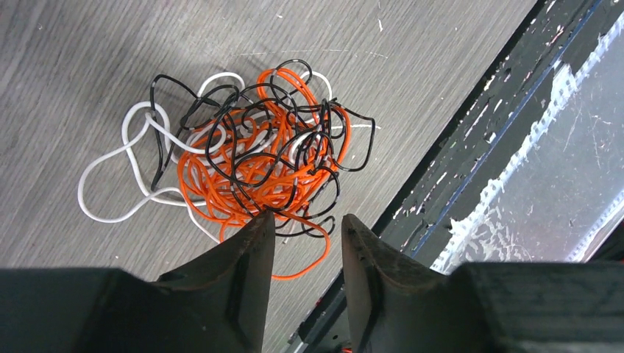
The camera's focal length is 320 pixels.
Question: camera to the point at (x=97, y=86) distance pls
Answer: About 0.155 metres

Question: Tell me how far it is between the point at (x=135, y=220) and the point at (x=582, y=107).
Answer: About 0.474 metres

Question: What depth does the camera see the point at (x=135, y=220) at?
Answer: About 0.191 metres

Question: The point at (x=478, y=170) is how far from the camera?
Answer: About 0.328 metres

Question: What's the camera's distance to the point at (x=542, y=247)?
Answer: About 0.492 metres

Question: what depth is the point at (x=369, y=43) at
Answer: About 0.213 metres

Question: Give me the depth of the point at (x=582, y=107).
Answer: About 0.370 metres

